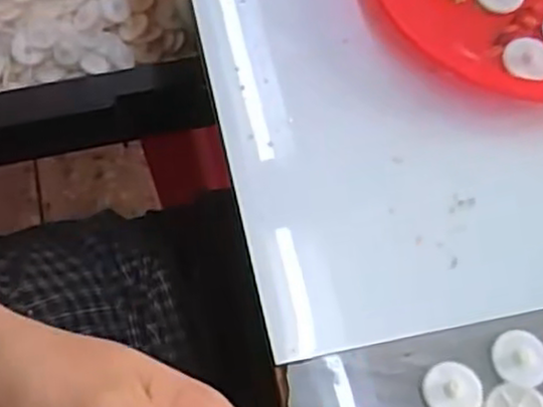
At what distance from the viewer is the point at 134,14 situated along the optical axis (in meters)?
0.500

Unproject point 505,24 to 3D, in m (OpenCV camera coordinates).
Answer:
(0.108, -0.083, 0.348)

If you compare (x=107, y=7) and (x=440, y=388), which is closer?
(x=440, y=388)

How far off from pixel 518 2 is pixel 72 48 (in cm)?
28.1

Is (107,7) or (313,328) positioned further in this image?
(107,7)

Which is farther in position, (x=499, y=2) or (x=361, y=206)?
(x=499, y=2)

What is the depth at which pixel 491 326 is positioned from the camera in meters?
0.295

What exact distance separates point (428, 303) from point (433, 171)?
5.8 centimetres

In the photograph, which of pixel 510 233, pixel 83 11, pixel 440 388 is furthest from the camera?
pixel 83 11

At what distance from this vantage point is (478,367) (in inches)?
11.27

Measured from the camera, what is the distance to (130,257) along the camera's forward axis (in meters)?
0.476

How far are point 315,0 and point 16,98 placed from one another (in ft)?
0.616

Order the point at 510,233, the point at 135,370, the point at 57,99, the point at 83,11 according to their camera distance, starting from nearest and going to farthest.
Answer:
the point at 135,370, the point at 510,233, the point at 57,99, the point at 83,11

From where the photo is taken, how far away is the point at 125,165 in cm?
116.7

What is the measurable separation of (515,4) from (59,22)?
29.1 centimetres

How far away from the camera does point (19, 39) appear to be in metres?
0.481

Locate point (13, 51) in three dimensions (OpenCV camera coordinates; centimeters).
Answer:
(-17.2, -10.1, 48.4)

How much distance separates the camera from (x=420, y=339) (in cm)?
29.1

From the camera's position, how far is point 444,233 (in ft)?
1.010

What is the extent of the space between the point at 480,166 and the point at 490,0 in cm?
8.6

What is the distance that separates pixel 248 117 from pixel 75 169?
0.860 metres

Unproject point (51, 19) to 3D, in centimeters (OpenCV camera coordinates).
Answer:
(-14.7, -12.3, 48.7)

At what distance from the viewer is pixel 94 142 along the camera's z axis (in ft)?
1.680
